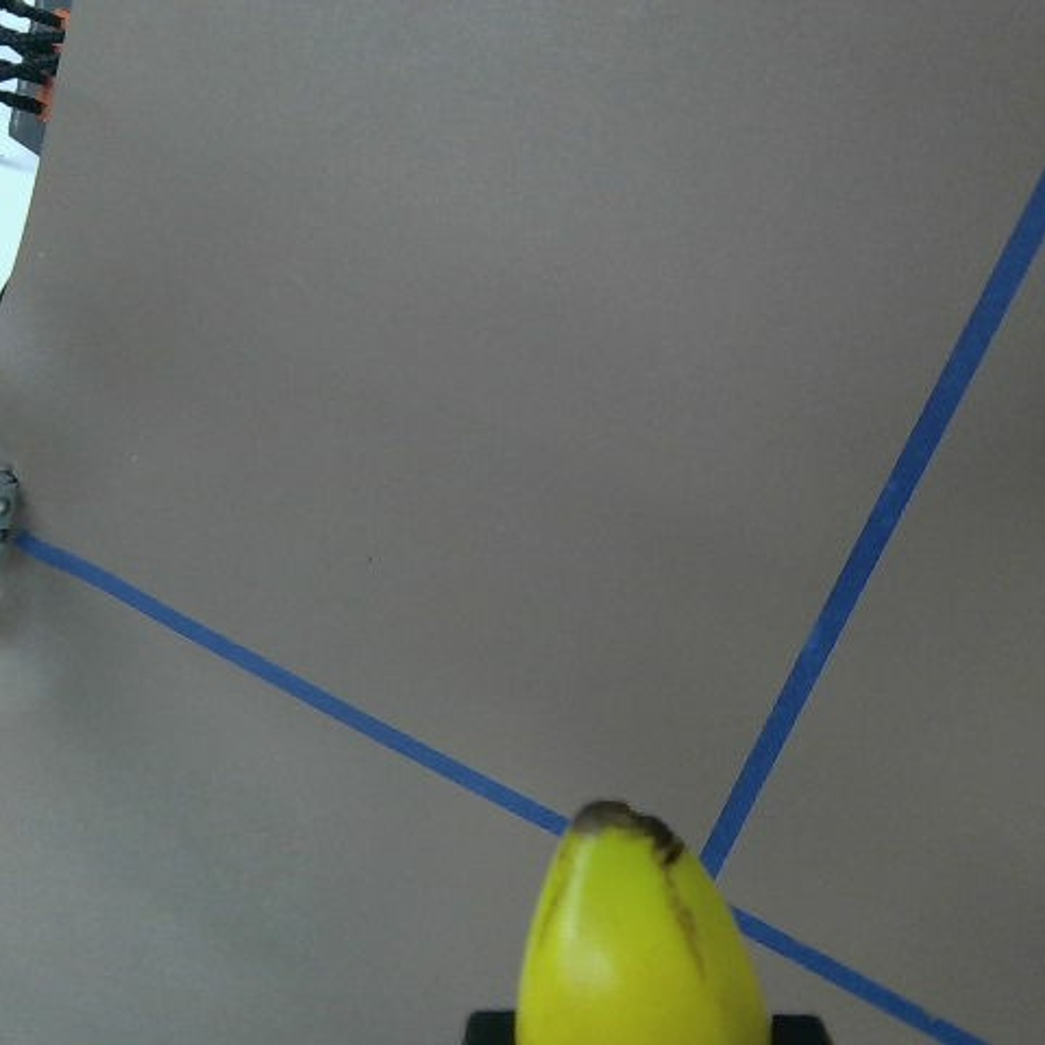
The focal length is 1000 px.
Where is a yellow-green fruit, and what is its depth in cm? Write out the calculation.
Location: (636, 959)
Edges: (532, 923), (734, 923)
Apparent size = 734 - 532 = 202 px
Actual size: about 3.0 cm
Depth = focal length * actual size / apparent size = 1000 * 3.0 / 202 = 14.9 cm
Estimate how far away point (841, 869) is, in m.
0.401
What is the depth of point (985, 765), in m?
0.376
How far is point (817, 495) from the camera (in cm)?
37.7
